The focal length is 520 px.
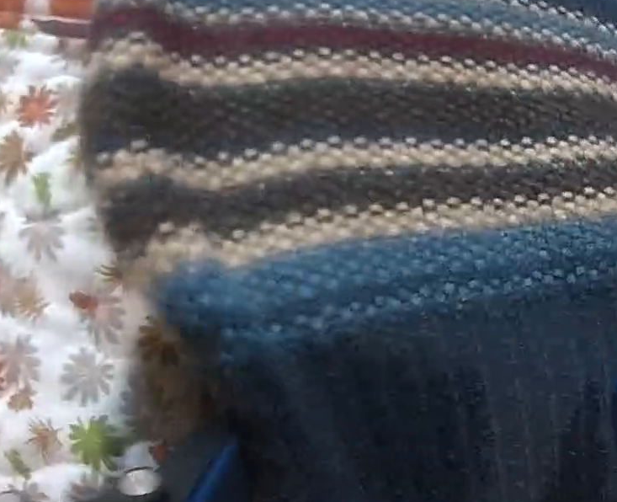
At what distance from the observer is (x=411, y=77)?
0.421ft

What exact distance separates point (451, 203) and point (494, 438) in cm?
5.9

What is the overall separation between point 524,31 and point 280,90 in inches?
2.98

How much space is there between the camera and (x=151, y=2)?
10.9 centimetres

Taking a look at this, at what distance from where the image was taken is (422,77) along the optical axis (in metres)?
0.13

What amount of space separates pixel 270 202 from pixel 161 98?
0.04m

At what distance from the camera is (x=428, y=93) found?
12.8 cm

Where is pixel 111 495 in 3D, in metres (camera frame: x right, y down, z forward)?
(-0.035, 0.040, 0.076)

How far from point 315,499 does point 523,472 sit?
55 mm

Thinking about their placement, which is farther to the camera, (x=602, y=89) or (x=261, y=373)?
(x=602, y=89)

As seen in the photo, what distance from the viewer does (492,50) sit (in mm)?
132

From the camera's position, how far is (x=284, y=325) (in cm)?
11.1

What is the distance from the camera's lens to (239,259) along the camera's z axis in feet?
0.38

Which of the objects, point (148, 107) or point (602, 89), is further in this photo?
point (602, 89)

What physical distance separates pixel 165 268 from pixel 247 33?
0.06 m

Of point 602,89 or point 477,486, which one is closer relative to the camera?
point 477,486

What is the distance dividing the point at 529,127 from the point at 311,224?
6.6 cm

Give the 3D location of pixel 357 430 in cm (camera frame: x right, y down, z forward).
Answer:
(0.9, 4.0, 11.0)

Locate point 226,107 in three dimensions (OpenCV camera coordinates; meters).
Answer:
(-0.021, -0.034, 0.120)

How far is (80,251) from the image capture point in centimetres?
11.9

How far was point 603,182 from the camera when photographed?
0.13 meters
